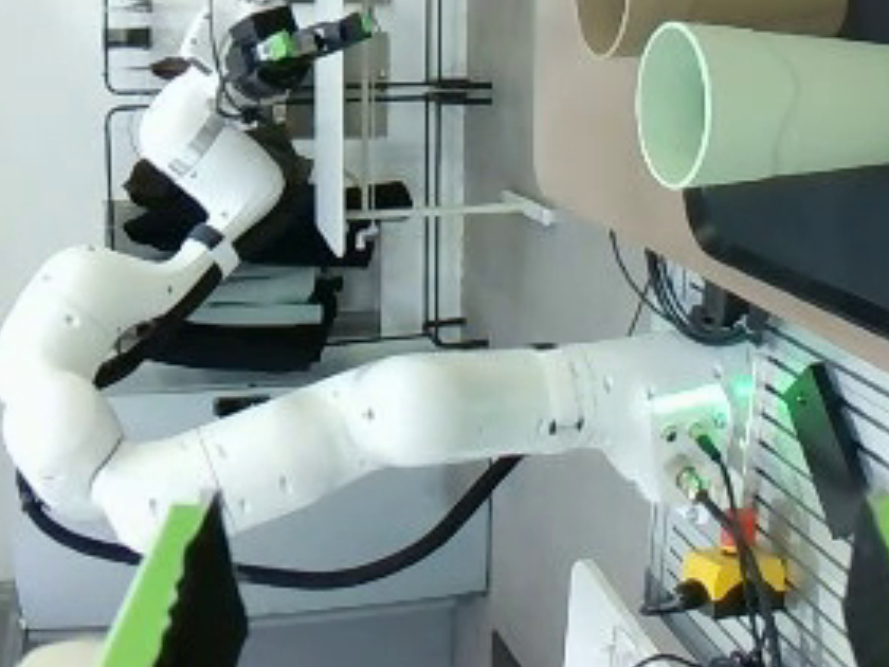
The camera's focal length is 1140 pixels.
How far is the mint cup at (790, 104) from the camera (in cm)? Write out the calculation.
Real size ≈ 7.2 cm
Endpoints: (790, 36), (790, 173)
Size in pixels = 173 − 36 = 137 px
Depth = focal length × real size / size in pixels = 1140 × 7.2 / 137 = 59.9 cm
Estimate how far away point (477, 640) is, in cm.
467.5
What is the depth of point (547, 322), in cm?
368.5
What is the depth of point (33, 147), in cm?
425.7
